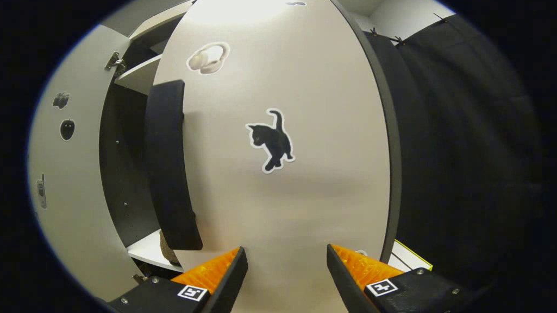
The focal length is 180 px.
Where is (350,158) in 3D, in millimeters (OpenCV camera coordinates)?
(71, 2, 160)

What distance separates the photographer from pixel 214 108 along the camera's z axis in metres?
0.15

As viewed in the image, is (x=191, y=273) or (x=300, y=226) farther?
(x=300, y=226)

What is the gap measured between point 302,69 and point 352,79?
0.06 m

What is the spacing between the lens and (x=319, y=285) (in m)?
0.16

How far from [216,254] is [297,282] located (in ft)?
0.35

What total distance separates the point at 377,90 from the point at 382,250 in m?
0.23

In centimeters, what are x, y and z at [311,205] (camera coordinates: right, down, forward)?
(3.1, 5.4, 15.7)

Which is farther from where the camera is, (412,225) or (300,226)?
(412,225)

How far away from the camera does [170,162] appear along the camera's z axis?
0.12 metres

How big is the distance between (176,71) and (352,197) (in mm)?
252

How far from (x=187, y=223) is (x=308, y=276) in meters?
0.15

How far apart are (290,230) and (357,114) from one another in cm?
15.0

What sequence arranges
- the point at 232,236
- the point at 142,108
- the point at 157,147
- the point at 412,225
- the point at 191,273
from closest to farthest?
the point at 191,273, the point at 157,147, the point at 232,236, the point at 142,108, the point at 412,225

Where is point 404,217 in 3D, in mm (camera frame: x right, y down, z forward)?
(527, 283, 540)

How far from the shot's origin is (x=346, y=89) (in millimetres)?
161

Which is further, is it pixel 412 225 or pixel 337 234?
pixel 412 225

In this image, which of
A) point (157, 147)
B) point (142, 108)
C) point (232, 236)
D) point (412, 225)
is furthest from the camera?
point (412, 225)

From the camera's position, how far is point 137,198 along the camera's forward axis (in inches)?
14.04

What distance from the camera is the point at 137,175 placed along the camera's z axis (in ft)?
1.24

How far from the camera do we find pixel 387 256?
0.16m

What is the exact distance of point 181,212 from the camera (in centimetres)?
12.1

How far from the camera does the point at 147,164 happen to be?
0.374 ft
